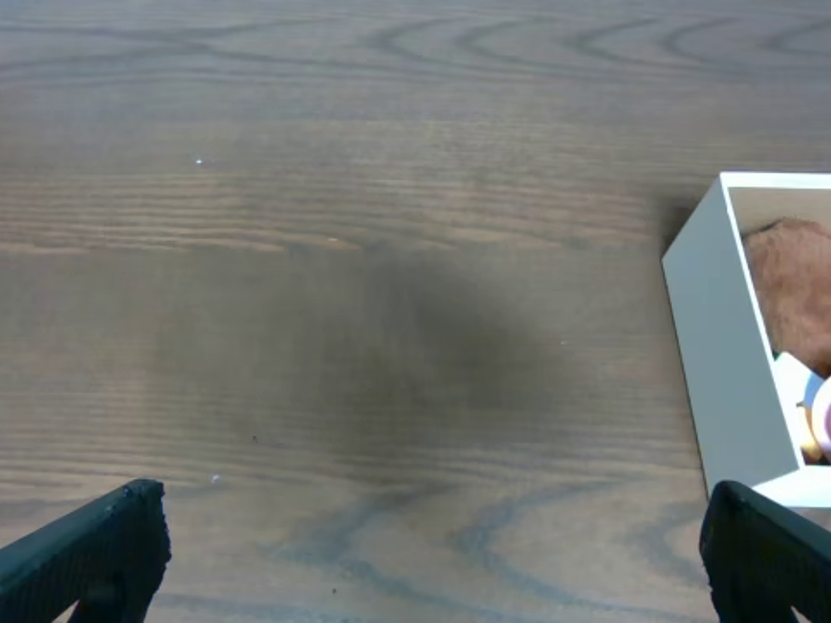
[request] The brown plush closer than 64 cm to the fingertips? Return JSON.
[reply] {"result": true}
